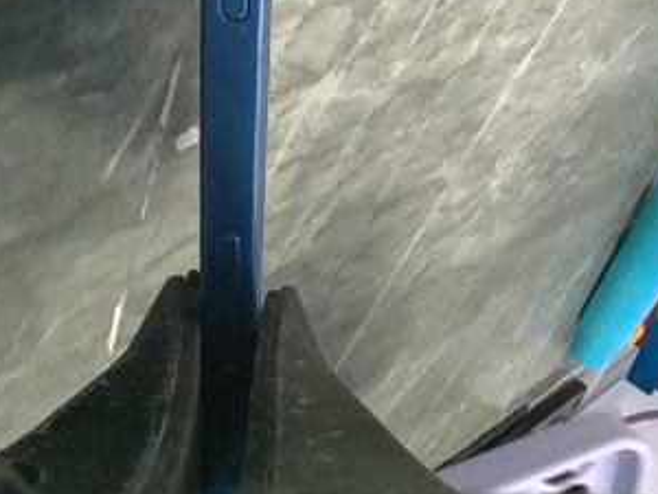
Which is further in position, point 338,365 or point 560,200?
point 560,200

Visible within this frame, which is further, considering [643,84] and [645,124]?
[645,124]

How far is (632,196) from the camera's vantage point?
1.699 ft

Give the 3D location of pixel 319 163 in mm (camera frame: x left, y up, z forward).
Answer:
(3, 23, 257)

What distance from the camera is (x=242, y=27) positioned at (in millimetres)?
109

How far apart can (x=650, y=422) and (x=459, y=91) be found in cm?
65.2

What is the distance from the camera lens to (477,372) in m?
0.481

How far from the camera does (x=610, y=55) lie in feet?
1.235

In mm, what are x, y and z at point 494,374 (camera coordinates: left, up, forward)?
(-87, -67, 513)

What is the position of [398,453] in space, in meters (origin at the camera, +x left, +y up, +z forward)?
(-0.006, -0.018, 0.083)

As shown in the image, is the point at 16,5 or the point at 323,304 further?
the point at 323,304

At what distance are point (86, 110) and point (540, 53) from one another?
0.626 ft

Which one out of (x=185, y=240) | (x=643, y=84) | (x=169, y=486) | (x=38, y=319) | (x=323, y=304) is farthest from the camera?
(x=643, y=84)

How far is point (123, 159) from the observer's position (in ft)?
0.646

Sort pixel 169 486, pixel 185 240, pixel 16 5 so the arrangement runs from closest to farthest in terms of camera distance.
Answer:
pixel 169 486 < pixel 16 5 < pixel 185 240

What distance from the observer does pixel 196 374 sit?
104 mm

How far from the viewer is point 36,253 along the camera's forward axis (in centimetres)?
19.4

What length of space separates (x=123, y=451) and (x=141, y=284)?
0.486 ft

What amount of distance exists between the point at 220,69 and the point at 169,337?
3.3 cm

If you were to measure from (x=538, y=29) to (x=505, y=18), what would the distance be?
2.8cm

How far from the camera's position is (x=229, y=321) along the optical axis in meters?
0.122

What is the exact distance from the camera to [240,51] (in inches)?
4.34

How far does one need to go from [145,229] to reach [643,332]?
1.542 feet
